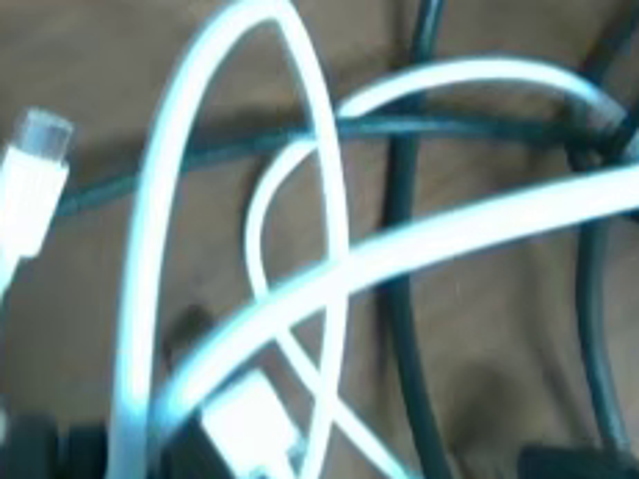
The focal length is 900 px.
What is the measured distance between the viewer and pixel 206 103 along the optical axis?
0.614 feet

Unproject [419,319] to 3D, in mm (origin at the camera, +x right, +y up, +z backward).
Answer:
(19, -15, -191)

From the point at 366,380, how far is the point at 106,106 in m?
0.074

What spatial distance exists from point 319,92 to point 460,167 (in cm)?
3.8

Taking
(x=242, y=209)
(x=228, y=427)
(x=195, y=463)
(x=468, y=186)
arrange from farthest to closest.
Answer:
1. (x=468, y=186)
2. (x=242, y=209)
3. (x=228, y=427)
4. (x=195, y=463)

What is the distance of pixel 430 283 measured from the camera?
0.194 meters

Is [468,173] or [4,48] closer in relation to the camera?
[4,48]

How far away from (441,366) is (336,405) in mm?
25

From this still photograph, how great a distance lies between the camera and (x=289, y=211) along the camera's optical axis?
18.7cm

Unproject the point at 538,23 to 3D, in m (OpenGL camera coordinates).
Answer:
(0.050, 0.051, -0.224)

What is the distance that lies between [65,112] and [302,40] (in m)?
0.053

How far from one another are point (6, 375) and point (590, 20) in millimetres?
160

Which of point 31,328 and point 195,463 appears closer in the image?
point 195,463

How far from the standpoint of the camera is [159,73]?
18.5 centimetres

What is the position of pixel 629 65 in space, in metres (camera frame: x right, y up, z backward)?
(0.071, 0.042, -0.229)

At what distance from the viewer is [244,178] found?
186 mm

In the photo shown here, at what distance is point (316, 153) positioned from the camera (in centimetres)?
19.2

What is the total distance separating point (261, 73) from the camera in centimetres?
19.4

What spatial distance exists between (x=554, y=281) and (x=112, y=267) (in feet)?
0.306

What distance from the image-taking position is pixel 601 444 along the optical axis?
0.196 m

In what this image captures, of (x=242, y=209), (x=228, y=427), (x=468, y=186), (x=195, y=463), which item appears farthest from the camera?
(x=468, y=186)

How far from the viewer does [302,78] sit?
0.622 feet
